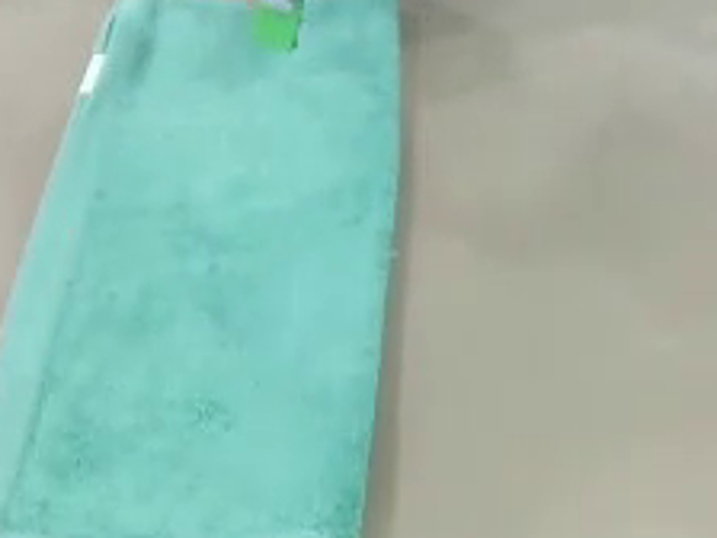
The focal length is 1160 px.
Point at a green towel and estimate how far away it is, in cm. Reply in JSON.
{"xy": [187, 363], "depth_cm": 50.0}
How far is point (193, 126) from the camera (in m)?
0.587
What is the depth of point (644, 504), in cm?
45.9
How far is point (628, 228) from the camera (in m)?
0.544
